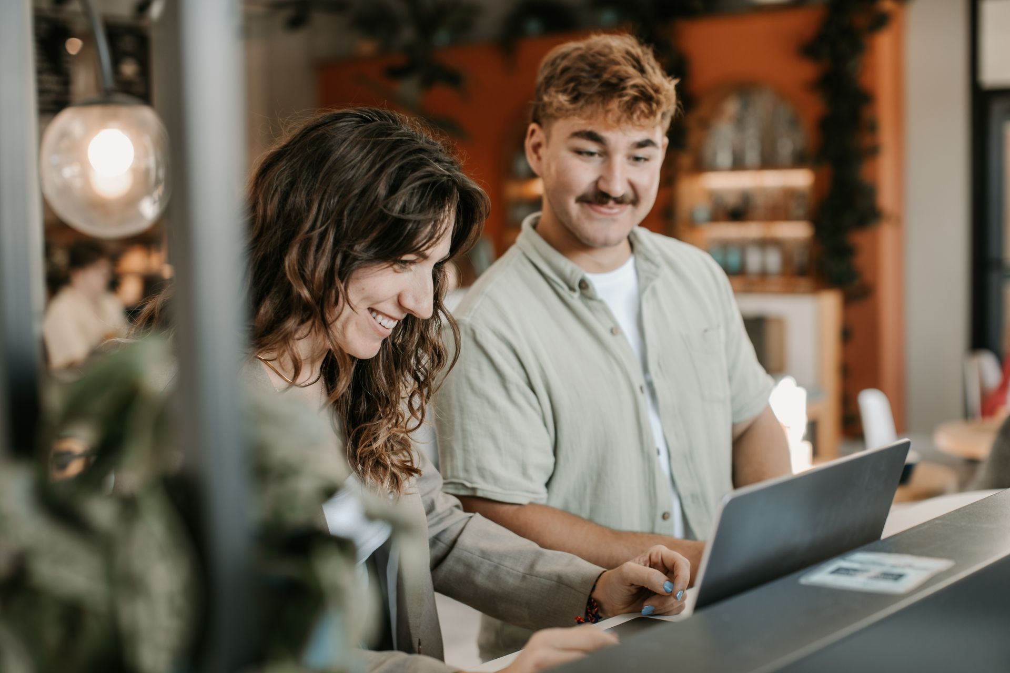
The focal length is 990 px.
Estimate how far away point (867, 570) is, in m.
1.046
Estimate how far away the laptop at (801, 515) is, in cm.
103.0
